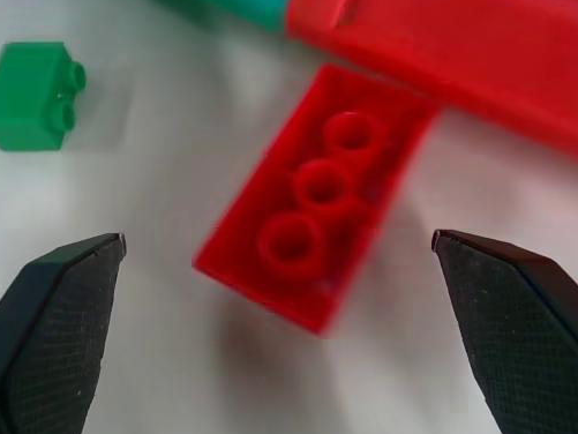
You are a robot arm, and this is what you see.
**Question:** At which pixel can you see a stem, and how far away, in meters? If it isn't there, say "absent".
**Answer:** absent

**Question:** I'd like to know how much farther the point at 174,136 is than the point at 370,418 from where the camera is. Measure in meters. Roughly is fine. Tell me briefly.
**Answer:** Roughly 0.04 metres farther from the camera.

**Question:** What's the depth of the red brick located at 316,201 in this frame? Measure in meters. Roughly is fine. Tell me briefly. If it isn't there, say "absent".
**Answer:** About 0.11 metres from the camera.

